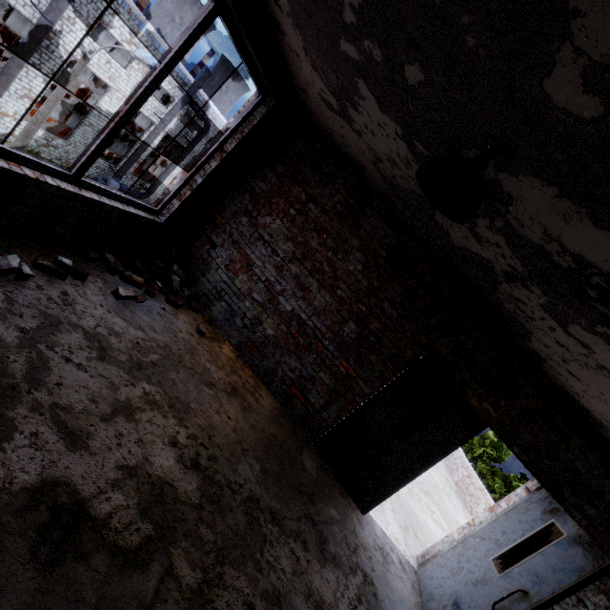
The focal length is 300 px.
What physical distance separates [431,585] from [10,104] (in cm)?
2852

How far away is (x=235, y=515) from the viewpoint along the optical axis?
8.81 ft

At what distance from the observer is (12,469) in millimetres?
1724

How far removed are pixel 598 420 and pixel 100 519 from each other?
17.2 feet

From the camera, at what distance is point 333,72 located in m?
2.71

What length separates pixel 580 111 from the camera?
3.92 feet

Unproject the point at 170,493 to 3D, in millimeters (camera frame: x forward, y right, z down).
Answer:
(2354, -1041, 1453)

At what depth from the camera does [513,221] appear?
2121mm

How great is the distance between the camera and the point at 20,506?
5.38ft

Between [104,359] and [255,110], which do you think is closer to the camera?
[104,359]

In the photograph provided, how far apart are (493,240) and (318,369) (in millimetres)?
2922

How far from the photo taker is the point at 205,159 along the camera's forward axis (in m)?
4.03

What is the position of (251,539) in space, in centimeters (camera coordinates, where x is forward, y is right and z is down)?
(263, -46, 203)

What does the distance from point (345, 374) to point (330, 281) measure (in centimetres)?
140

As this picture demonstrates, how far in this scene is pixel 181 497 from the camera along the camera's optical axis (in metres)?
2.40

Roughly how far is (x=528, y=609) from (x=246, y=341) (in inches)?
175

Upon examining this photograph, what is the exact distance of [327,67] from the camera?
2723 millimetres

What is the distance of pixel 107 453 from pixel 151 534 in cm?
63

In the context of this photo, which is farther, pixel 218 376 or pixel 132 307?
pixel 218 376

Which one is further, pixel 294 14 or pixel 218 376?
pixel 218 376

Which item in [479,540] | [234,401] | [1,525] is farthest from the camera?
[479,540]

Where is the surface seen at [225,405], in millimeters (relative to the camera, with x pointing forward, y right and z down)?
(3678, -960, 1213)

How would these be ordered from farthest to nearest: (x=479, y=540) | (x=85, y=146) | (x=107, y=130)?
(x=85, y=146)
(x=479, y=540)
(x=107, y=130)
